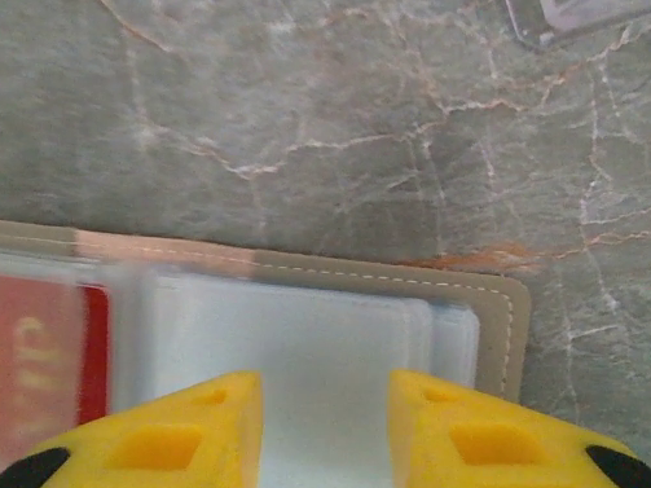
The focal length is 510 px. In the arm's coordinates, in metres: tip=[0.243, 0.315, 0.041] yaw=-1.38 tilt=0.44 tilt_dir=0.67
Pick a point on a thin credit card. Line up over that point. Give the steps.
Thin credit card: pixel (13, 348)
Spot straight below the gripper: (342, 354)
Gap right in the picture ≈ -0.081 m
Gap up in the picture ≈ -0.004 m
Picture right, in the arm's axes = (cos(yaw), sin(yaw)) = (cos(-1.38), sin(-1.38)) = (0.190, -0.982)
Picture up, in the arm's axes = (-sin(yaw), cos(yaw)) = (0.982, 0.190)
Move = gap right · picture right + gap up · picture up = -0.081 · (0.190, -0.982) + (-0.004) · (0.982, 0.190) = (-0.019, 0.079) m
New position = tip + move = (0.243, 0.315) + (-0.019, 0.079) = (0.224, 0.394) m
Distance to move = √((-0.019)² + 0.079²) = 0.081 m
Lined up to begin with (within 0.02 m)? 0.081 ≥ 0.02, so no
